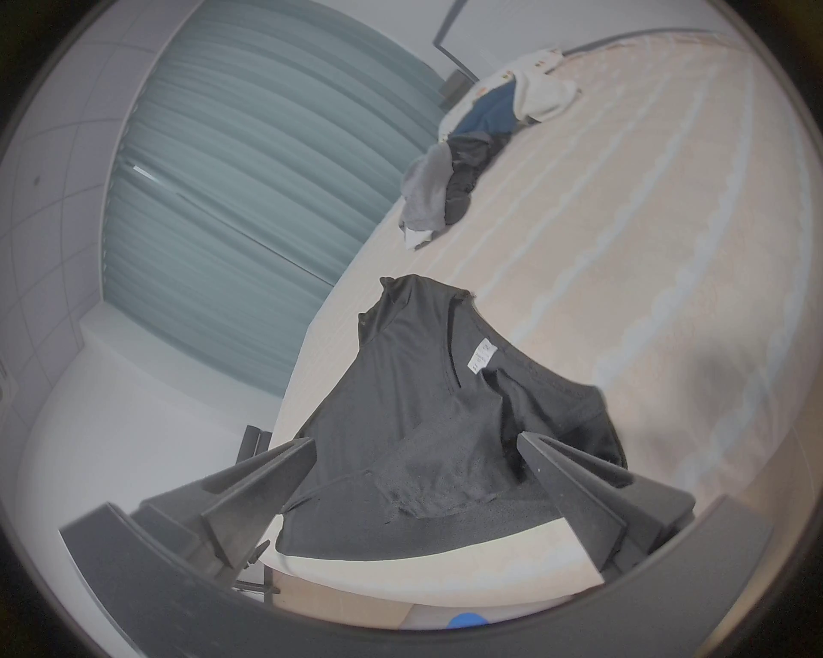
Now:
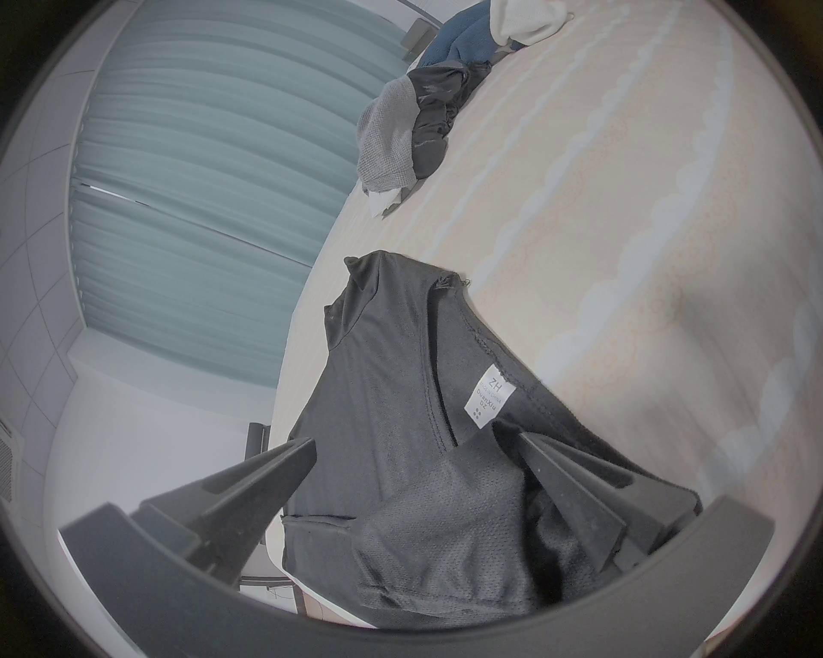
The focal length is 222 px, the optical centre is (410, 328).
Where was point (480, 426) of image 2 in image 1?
[476, 372]
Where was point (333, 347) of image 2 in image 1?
[364, 345]
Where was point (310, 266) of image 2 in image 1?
[331, 283]
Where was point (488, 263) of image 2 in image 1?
[488, 286]
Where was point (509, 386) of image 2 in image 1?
[494, 349]
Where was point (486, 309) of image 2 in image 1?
[484, 311]
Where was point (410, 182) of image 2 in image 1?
[440, 227]
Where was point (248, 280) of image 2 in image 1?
[271, 288]
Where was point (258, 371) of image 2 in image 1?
[262, 376]
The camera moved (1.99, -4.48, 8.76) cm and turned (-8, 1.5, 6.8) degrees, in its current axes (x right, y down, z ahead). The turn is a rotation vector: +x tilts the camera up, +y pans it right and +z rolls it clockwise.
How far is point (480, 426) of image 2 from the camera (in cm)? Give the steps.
Match in image 1: (476, 372)
Lens distortion: small
Without the rotation = (476, 372) rotated by (8, -1.5, -6.8) degrees = (472, 333)
Shift in y = 333 - 426 = -93 px
Pixels from centre = 333 - 328 = 5 px
Depth = (focal length * move down - pixels from centre * move ahead) / shift = (222 * (-4.48) - 5 * 8.76) / (-93) = (-994.56 - 43.8) / (-93) = -1038.36 / (-93) = 11.2 cm
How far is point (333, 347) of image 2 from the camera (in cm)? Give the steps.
Match in image 1: (364, 345)
Lens distortion: small
Without the rotation = (364, 345) rotated by (8, -1.5, -6.8) degrees = (359, 320)
Shift in y = 320 - 347 = -27 px
Pixels from centre = 320 - 328 = -8 px
Depth = (focal length * move down - pixels from centre * move ahead) / shift = (222 * (-4.48) - (-8) * 8.76) / (-27) = (-994.56 - (-70.08)) / (-27) = -924.48 / (-27) = 34.2 cm
